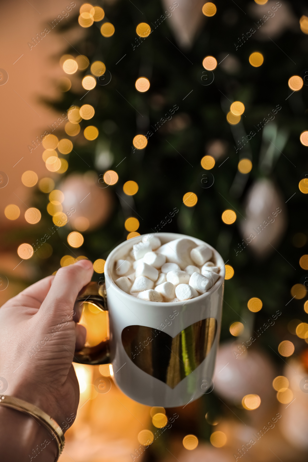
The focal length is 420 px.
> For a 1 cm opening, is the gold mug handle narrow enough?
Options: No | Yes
No
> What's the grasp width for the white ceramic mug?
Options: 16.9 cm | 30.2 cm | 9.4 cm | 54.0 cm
9.4 cm
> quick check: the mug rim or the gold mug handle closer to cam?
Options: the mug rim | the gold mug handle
the mug rim
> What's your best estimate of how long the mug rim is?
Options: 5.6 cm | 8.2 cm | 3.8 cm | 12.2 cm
8.2 cm
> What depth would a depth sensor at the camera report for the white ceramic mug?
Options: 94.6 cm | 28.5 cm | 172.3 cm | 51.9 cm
28.5 cm
